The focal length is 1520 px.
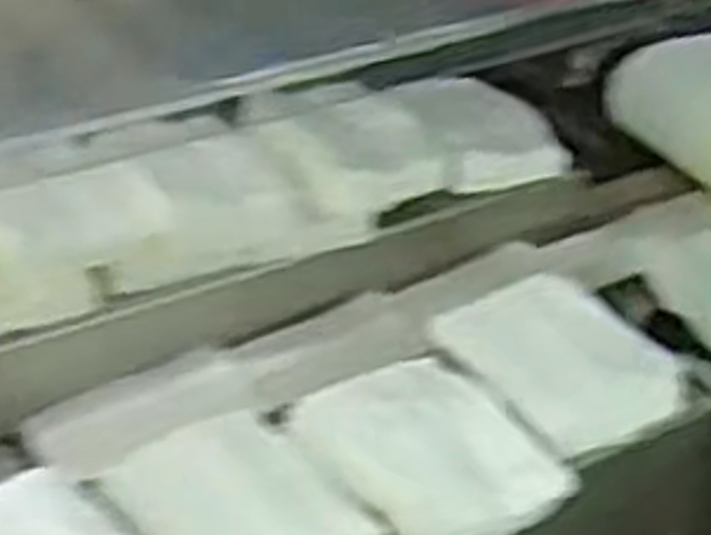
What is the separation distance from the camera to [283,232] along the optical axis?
74.9 cm

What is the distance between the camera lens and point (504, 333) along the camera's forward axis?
0.69 m

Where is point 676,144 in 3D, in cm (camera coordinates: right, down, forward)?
(19.0, -7.2, 89.8)

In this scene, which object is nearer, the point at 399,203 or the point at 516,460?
the point at 516,460

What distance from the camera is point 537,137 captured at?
2.789 feet

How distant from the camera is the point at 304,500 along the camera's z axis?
57.7 cm

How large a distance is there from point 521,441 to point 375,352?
0.496ft

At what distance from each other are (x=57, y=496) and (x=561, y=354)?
0.753 ft

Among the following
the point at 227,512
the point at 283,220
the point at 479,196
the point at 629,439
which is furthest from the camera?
the point at 479,196

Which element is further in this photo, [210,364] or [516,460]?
[210,364]

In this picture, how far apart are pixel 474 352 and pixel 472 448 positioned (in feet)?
0.29

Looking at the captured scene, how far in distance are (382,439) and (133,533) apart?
0.355ft

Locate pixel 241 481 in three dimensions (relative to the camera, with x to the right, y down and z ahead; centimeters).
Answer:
(-4.4, 8.2, 58.3)

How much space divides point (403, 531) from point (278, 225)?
0.681ft

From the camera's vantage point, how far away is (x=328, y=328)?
30.03 inches

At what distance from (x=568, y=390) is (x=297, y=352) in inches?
6.10

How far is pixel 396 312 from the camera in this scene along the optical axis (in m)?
0.76

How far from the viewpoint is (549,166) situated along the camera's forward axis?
84.7 cm

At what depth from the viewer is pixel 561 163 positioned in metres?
0.85

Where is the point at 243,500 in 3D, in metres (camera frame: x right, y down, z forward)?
(-0.042, 0.088, 0.576)

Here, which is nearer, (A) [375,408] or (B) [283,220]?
(A) [375,408]

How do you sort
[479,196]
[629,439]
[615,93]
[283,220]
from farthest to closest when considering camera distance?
[615,93]
[479,196]
[283,220]
[629,439]

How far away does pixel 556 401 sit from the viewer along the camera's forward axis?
66.1 cm
